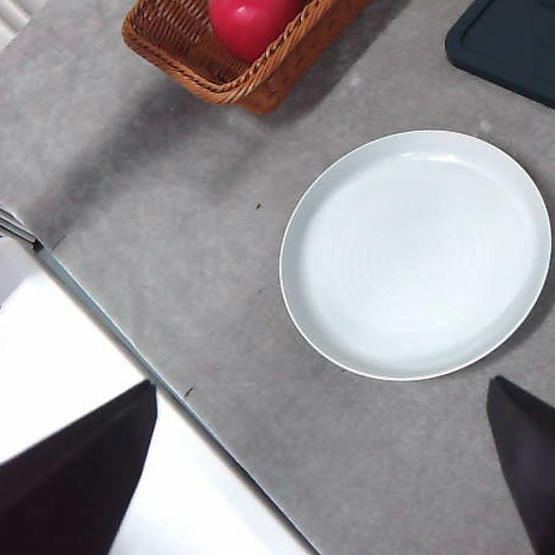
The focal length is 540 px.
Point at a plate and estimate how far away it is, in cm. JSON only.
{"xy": [415, 249], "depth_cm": 38.1}
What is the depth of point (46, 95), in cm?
63.2
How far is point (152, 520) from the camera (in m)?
0.38
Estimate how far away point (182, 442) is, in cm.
39.2
